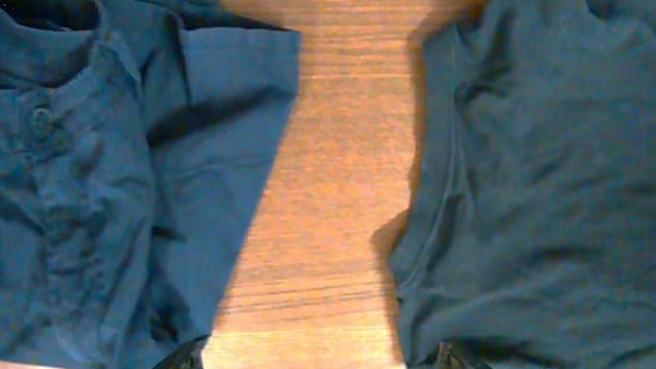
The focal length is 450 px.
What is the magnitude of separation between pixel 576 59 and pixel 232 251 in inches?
10.49

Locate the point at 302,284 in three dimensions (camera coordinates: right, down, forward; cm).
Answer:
(-1.8, 7.2, 31.9)

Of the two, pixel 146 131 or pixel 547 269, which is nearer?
pixel 146 131

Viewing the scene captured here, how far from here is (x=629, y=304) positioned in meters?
0.327

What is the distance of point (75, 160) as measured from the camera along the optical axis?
0.248 meters

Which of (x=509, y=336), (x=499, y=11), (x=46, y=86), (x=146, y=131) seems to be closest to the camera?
(x=46, y=86)

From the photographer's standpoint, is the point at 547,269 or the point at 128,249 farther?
the point at 547,269

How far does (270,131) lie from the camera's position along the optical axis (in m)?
0.289

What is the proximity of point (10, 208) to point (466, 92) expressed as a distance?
0.301m

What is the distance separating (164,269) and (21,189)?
0.098 metres

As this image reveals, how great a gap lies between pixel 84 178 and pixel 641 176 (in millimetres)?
365

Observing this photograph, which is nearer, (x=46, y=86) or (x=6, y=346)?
(x=46, y=86)

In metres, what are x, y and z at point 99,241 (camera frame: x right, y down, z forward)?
(-0.134, 0.034, 0.259)

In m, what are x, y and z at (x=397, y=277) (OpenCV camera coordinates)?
(0.050, 0.067, 0.320)

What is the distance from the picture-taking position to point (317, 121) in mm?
306

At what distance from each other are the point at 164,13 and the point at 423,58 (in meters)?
0.167

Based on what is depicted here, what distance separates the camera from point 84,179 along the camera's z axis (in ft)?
0.822

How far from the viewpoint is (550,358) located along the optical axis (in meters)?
0.330

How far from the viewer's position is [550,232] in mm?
317

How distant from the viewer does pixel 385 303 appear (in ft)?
1.057

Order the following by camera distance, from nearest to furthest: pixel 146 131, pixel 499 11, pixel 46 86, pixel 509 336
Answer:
1. pixel 46 86
2. pixel 146 131
3. pixel 499 11
4. pixel 509 336

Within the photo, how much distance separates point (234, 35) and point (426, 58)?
0.413 ft

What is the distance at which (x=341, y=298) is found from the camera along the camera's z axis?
321mm
